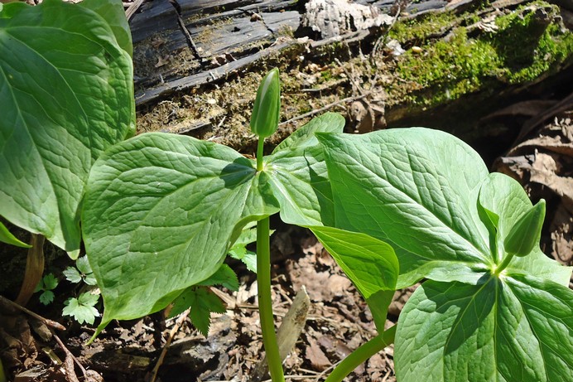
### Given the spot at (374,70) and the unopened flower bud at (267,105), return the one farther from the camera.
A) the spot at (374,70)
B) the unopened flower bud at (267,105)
A

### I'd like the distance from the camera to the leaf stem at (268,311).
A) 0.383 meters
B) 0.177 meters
A

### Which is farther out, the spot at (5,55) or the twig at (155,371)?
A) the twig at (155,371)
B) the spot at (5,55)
A

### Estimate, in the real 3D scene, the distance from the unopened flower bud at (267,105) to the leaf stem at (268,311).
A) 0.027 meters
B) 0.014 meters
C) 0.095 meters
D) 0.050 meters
C

